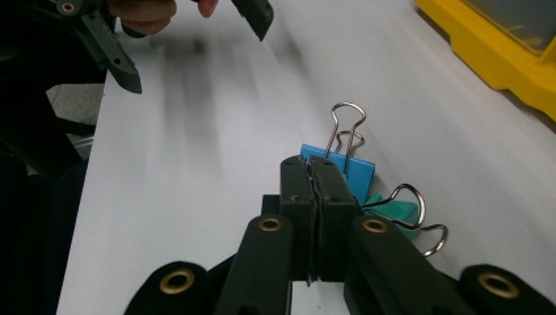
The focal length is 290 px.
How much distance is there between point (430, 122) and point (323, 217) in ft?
0.486

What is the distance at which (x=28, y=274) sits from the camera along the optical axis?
216 millimetres

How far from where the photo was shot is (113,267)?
0.158m

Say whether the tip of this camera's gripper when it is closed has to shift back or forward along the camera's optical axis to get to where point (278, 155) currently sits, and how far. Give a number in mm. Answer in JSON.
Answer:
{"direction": "forward", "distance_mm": 76}

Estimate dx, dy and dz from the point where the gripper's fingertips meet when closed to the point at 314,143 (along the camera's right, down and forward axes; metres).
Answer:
(0.015, -0.016, 0.078)

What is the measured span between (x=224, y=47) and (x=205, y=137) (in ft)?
0.359

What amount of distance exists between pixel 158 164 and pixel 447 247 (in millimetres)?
181

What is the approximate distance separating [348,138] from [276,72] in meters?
0.090

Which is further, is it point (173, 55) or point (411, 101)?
point (173, 55)

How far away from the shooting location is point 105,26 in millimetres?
153

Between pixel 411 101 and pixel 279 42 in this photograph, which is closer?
pixel 411 101

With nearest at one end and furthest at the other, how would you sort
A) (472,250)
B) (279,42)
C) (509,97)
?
1. (472,250)
2. (509,97)
3. (279,42)

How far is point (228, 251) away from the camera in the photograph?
0.155 meters

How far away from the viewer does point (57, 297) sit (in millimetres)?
213

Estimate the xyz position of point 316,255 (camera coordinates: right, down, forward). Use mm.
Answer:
(11, 28, 80)

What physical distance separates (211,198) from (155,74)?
150 mm

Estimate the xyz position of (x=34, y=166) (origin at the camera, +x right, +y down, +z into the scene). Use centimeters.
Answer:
(-32.7, 1.2, 38.0)

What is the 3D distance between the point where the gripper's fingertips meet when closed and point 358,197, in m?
0.056

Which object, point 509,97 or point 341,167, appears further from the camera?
point 509,97

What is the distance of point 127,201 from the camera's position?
0.182m

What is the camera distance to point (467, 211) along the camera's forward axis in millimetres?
150

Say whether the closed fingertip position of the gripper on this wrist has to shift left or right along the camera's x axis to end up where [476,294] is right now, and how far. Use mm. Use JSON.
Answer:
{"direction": "right", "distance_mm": 27}

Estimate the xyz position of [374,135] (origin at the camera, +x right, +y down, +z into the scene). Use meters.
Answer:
(0.064, -0.014, 0.188)

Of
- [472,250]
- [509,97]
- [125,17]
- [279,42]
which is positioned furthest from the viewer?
[279,42]

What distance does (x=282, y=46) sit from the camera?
26.0 centimetres

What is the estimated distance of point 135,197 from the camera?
7.21 inches

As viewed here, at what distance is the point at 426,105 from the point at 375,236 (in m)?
0.163
